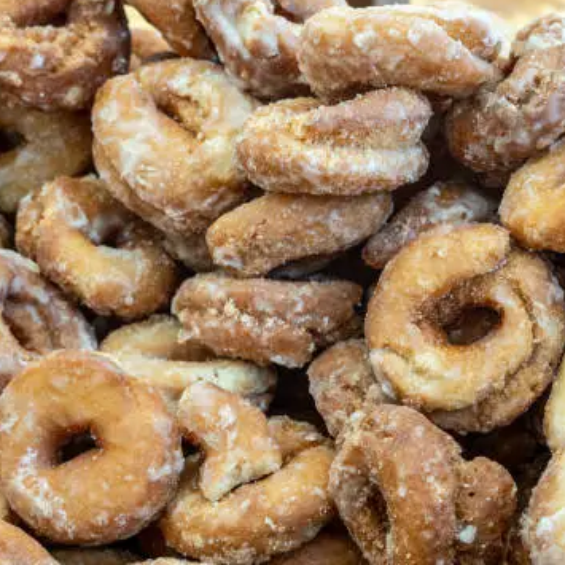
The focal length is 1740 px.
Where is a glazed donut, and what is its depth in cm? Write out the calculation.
Position in the image: (403, 48)
Opposite edges: (300, 51), (506, 46)
Size in pixels = sqrt((506 - 300)**2 + (51 - 46)**2) = 206 px
Physical size ~ 7.2 cm
Distance from the camera = focal length * physical size / size in pixels = 1740 * 7.2 / 206 = 60.8 cm
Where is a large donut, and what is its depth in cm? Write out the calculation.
Position in the image: (97, 471)
Opposite edges: (24, 370), (144, 526)
Size in pixels = sqrt((144 - 24)**2 + (526 - 370)**2) = 197 px
Physical size ~ 6.8 cm
Distance from the camera = focal length * physical size / size in pixels = 1740 * 6.8 / 197 = 60.1 cm
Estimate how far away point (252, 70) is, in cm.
65.3
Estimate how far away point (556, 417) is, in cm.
59.2
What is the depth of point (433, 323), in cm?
61.7
